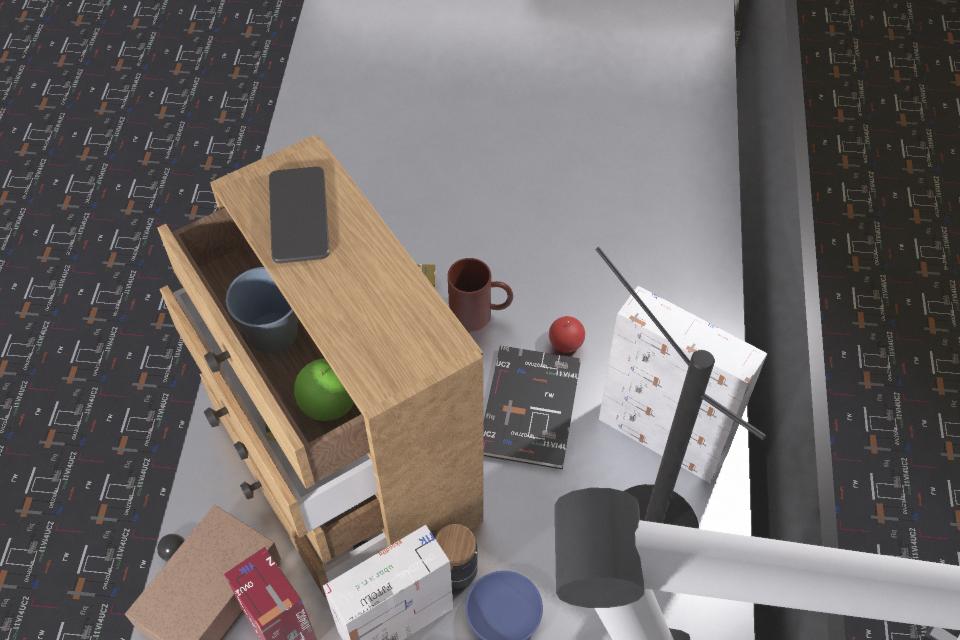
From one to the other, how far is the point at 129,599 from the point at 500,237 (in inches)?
48.84

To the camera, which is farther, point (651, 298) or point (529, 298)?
point (529, 298)

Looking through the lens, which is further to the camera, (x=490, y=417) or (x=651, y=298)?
(x=490, y=417)

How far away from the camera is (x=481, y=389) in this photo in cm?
138.9

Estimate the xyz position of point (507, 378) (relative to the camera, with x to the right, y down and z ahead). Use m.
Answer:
(0.045, 0.095, 1.847)

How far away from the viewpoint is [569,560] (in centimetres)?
103.9

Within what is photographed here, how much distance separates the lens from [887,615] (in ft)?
3.631

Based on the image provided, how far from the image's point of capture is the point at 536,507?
1.738 meters

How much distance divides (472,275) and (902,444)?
139.4 centimetres

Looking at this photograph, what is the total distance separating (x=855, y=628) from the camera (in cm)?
250.5

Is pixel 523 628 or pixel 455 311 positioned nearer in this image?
pixel 523 628

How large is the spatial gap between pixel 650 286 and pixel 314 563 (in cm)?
76.2

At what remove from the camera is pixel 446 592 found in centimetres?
158.1

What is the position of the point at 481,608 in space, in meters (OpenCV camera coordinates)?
(0.002, 0.416, 1.646)

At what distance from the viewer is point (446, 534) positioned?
63.28 inches

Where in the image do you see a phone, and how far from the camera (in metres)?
[298,215], 1.436 metres

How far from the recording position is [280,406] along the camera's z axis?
133.1cm

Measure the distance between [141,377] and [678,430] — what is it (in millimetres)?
1810
